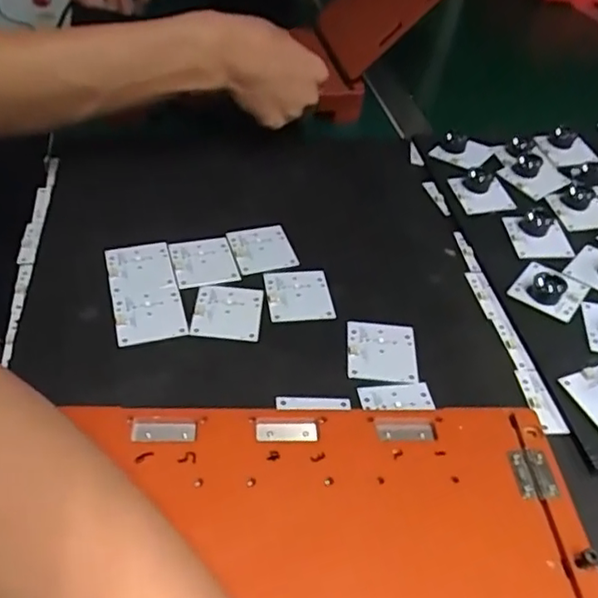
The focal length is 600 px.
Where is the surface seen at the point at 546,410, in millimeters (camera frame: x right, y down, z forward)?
(150, 68, 363)

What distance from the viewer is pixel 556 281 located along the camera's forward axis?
1.348 feet

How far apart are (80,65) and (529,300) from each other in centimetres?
37.3

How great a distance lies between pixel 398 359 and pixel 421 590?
0.159 m

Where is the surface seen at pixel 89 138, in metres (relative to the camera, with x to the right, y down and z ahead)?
(-0.192, -0.147, 0.547)

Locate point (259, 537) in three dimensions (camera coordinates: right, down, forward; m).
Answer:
(-0.017, 0.105, 0.262)

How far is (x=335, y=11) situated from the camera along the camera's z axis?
2.182 feet

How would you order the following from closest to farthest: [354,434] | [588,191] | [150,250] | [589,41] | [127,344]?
[354,434] → [127,344] → [150,250] → [588,191] → [589,41]

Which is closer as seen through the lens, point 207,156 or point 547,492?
point 547,492

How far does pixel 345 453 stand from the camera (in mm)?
287

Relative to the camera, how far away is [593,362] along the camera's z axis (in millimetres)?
381

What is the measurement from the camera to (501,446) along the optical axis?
11.72 inches

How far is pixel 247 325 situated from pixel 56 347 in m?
0.122

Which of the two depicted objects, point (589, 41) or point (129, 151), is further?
point (589, 41)

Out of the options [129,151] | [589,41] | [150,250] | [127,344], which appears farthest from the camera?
[589,41]

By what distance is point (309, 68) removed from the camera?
1.709 feet

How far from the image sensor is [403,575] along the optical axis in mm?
249

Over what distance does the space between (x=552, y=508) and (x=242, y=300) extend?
0.739ft

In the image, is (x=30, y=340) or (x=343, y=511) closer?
(x=343, y=511)

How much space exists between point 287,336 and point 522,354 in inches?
6.10

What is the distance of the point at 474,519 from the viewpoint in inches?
10.60

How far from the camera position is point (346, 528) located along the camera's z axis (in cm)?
26.5

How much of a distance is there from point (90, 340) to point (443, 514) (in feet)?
0.771
